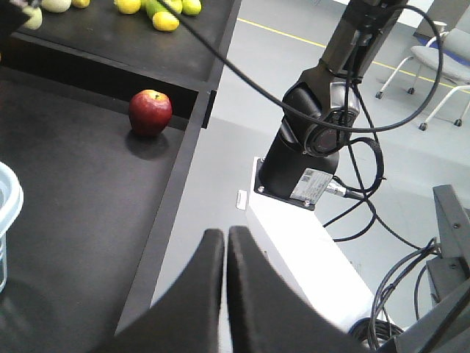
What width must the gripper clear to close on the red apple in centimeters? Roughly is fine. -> ~8 cm
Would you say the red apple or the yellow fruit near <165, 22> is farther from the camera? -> the yellow fruit
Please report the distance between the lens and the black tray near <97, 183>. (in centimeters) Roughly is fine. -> ~57 cm
